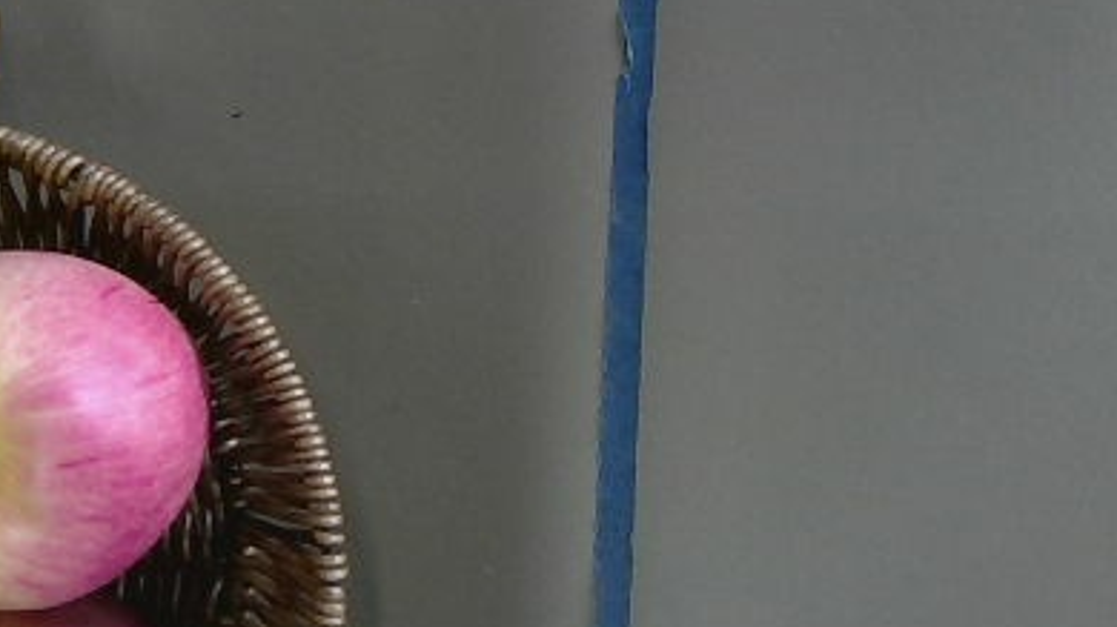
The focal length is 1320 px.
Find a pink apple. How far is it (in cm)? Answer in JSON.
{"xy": [70, 385], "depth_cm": 28.7}
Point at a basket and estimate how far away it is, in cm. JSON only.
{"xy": [242, 591], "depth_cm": 35.4}
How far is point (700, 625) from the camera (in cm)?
35.6
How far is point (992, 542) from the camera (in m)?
0.348
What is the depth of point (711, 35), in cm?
35.3
